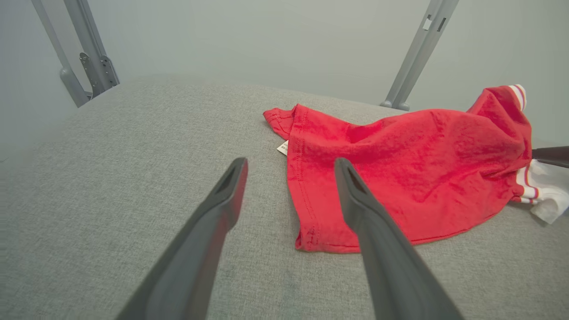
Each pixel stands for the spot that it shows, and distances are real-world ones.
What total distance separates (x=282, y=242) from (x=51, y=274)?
0.575ft

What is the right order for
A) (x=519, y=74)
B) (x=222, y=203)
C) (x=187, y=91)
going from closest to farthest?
(x=222, y=203) → (x=187, y=91) → (x=519, y=74)

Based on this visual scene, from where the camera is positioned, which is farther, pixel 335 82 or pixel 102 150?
pixel 335 82

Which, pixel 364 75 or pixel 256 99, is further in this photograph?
pixel 364 75

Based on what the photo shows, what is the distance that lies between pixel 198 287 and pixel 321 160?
20.1 centimetres

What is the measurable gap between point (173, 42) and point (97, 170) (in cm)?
55.3

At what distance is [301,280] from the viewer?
0.166 metres

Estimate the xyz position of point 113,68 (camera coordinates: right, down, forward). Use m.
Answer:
(-0.559, -0.278, 0.684)

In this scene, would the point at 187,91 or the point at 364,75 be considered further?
the point at 364,75

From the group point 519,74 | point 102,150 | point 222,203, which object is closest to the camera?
point 222,203

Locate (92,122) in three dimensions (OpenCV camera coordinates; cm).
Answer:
(-25.0, -4.1, 27.2)

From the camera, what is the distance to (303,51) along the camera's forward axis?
63.6 centimetres

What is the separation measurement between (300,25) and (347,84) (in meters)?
0.230

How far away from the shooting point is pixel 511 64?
23.70 inches

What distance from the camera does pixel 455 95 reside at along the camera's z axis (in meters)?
0.685

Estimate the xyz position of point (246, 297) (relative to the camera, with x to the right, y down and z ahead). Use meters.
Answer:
(-0.028, 0.104, 0.154)

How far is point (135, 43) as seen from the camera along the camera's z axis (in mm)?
633

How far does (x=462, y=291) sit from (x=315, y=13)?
63.1 cm

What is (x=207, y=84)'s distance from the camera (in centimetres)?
37.4

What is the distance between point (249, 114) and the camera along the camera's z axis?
0.318 metres

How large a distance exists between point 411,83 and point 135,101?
732 mm

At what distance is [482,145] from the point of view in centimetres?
24.6

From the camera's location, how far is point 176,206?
0.647ft
